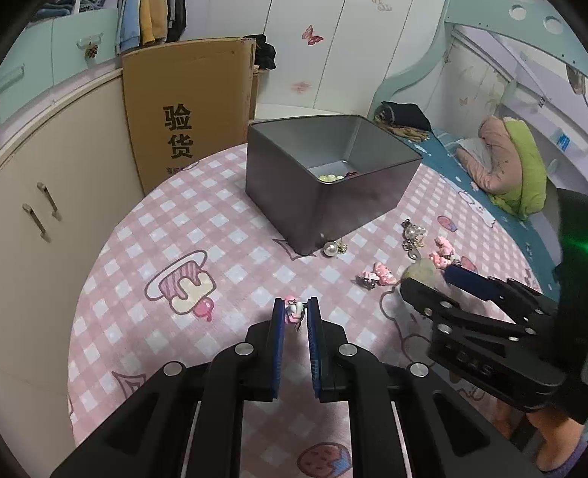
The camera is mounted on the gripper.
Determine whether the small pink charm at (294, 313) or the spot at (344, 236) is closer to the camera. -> the small pink charm at (294, 313)
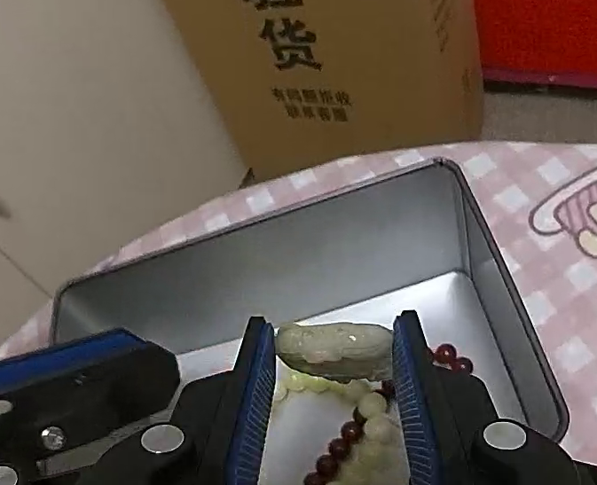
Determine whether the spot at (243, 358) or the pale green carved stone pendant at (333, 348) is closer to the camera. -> the spot at (243, 358)
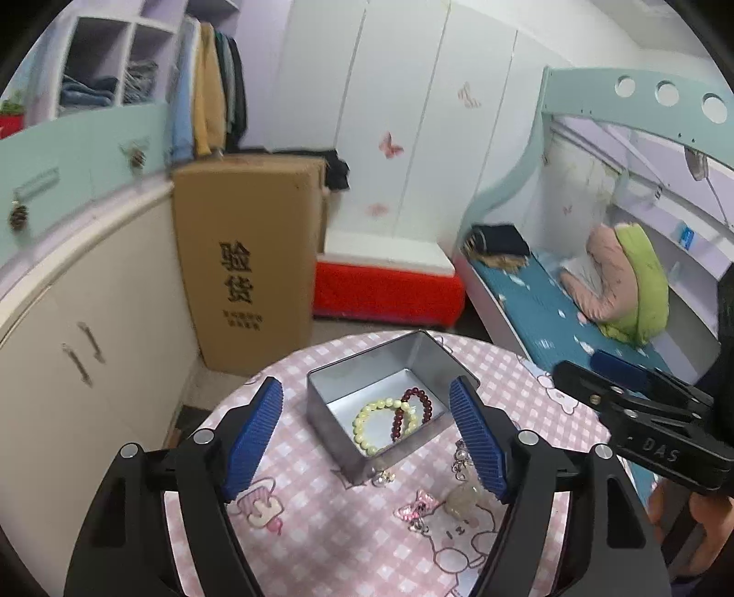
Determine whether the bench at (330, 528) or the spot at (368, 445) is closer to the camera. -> the bench at (330, 528)
